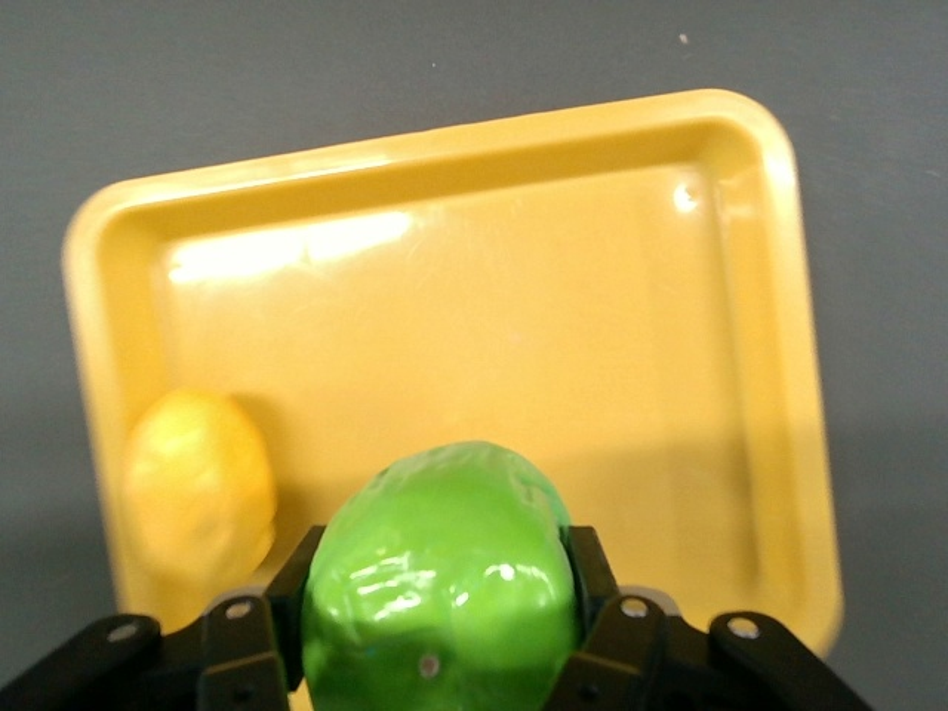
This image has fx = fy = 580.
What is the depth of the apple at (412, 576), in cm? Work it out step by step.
True span ≈ 5.9 cm
Endpoints: (308, 576), (573, 576)
Span in pixels = 573 - 308 = 265 px
Depth = focal length * true span / span in pixels = 580 * 5.9 / 265 = 12.9 cm
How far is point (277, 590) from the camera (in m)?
0.122
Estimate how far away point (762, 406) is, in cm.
26.3
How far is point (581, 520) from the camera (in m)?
0.281
